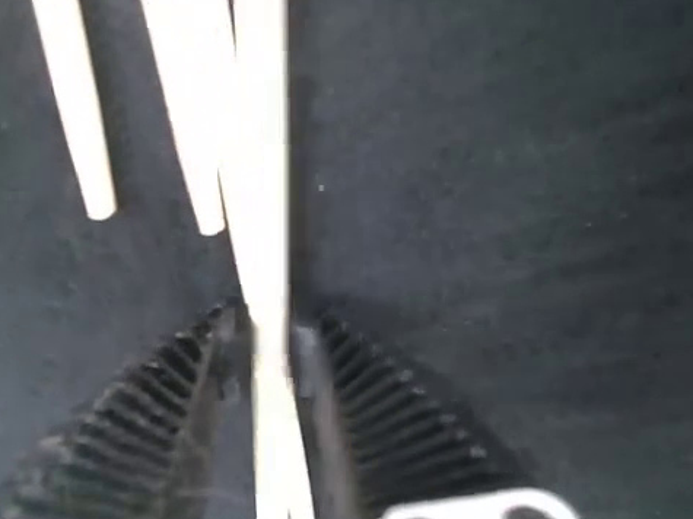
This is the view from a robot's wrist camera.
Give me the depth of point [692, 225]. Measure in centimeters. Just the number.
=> 11.9
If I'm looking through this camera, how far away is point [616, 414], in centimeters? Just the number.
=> 14.1
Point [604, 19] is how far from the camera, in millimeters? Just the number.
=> 101
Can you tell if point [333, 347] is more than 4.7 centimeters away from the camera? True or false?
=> true
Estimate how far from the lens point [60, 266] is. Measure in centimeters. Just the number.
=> 12.1
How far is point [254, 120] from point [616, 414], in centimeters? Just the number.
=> 9.5
